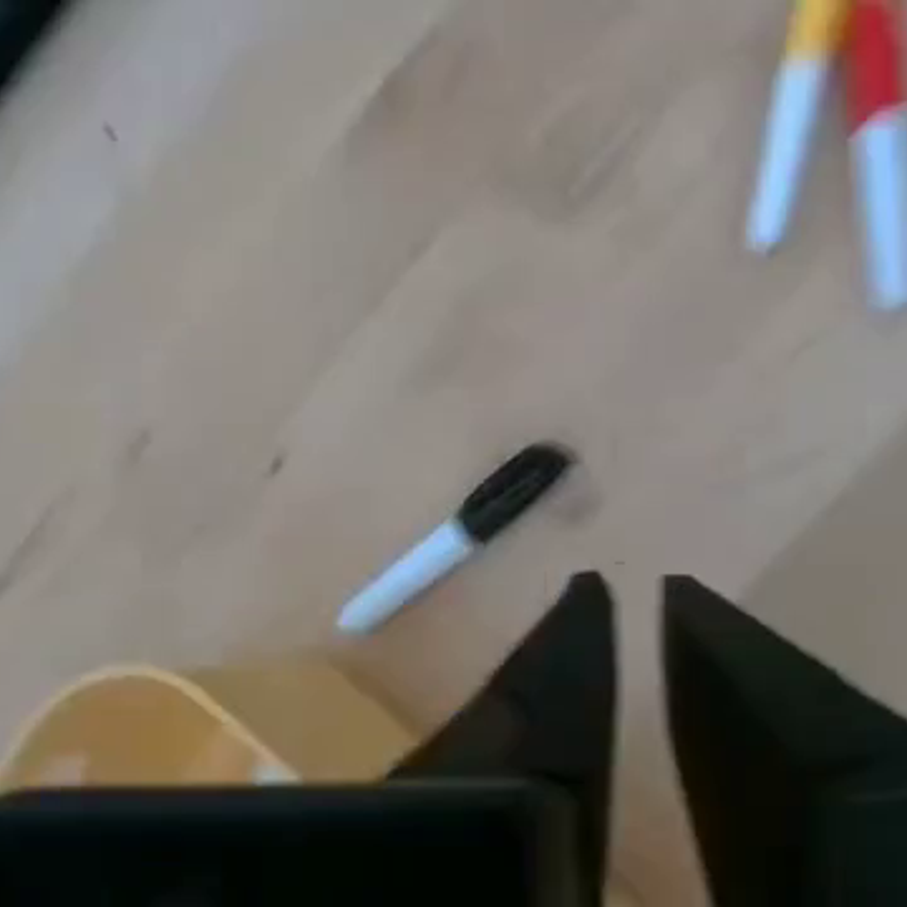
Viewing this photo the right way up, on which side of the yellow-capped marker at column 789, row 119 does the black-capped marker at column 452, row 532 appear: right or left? Left.
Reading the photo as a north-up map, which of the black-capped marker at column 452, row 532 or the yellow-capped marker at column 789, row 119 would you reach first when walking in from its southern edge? The black-capped marker.
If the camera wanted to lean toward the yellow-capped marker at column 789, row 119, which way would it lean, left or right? Right.
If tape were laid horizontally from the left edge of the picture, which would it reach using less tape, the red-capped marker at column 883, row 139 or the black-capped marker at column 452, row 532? The black-capped marker.
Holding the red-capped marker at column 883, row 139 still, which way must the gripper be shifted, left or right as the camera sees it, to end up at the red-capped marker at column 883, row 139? Right.
